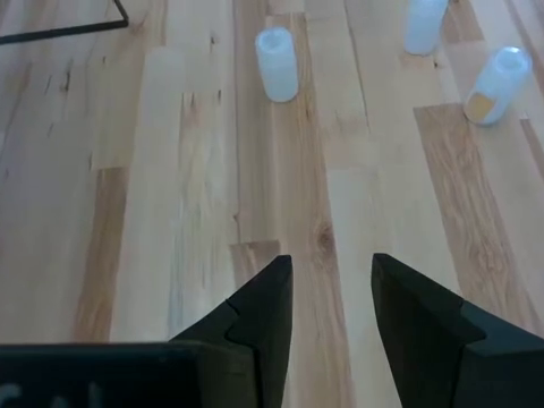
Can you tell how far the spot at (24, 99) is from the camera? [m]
0.397
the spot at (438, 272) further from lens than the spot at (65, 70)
No.
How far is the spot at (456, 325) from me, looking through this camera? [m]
0.061
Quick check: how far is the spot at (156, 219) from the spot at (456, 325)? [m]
0.287
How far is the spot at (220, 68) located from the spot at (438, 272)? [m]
0.285
